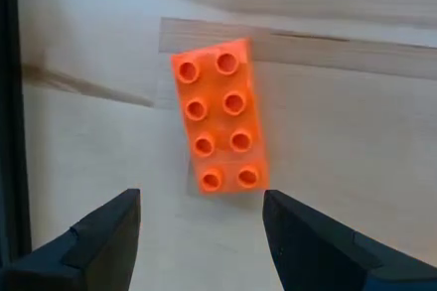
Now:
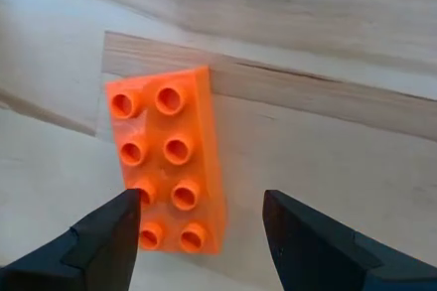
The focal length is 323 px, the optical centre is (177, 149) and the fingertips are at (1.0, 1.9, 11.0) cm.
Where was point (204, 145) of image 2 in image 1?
[253, 99]
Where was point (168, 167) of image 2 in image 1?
[226, 119]
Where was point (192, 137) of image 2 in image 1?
[245, 92]
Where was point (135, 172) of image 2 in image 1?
[198, 126]
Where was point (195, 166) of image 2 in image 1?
[248, 115]
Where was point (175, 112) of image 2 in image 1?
[232, 72]
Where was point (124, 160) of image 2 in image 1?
[190, 116]
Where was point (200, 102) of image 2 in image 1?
[248, 65]
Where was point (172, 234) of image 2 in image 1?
[230, 175]
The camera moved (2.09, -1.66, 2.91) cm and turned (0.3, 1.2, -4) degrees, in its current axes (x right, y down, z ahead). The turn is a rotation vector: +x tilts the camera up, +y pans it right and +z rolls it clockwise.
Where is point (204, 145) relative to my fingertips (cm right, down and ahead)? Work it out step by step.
Same point in image 1: (253, 99)
Lens distortion: small
Corrected for the turn = (253, 99) rotated by (-0.3, -1.2, 4) degrees = (249, 106)
Shift in x = 249 - 204 = 45 px
Pixels from centre = 249 - 177 = 72 px
Depth = (focal length * move right - pixels from centre * move ahead) / shift = (323 * 2.09 - 72 * 2.91) / 45 = (675.07 - 209.52) / 45 = 465.55 / 45 = 10.3 cm
Right of the camera = (x - centre x) * depth / focal length = (204 - 177) * 10.3 / 323 = 0.9 cm
Down from the camera = (y - centre y) * depth / focal length = (145 - 149) * 10.3 / 323 = -0.1 cm
Offset = (right, down, depth) - fingertips = (0.9, -0.1, 10.3) - (1.0, 1.9, 11.0) = (-0.1, -2.0, -0.7) cm
If I closed now, would that point be between the fingertips? no
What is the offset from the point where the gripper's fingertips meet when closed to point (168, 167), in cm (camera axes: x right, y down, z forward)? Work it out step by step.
Same point in image 1: (226, 119)
Lens distortion: small
Corrected for the turn = (226, 119) rotated by (-0.3, -1.2, 4) degrees = (221, 124)
Shift in x = 221 - 168 = 53 px
Pixels from centre = 221 - 177 = 44 px
Depth = (focal length * move right - pixels from centre * move ahead) / shift = (323 * 2.09 - 44 * 2.91) / 53 = (675.07 - 128.04) / 53 = 547.03 / 53 = 10.3 cm
Right of the camera = (x - centre x) * depth / focal length = (168 - 177) * 10.3 / 323 = -0.3 cm
Down from the camera = (y - centre y) * depth / focal length = (167 - 149) * 10.3 / 323 = 0.6 cm
Offset = (right, down, depth) - fingertips = (-0.3, 0.6, 10.3) - (1.0, 1.9, 11.0) = (-1.3, -1.3, -0.7) cm
If I closed now, would that point be between the fingertips? maybe
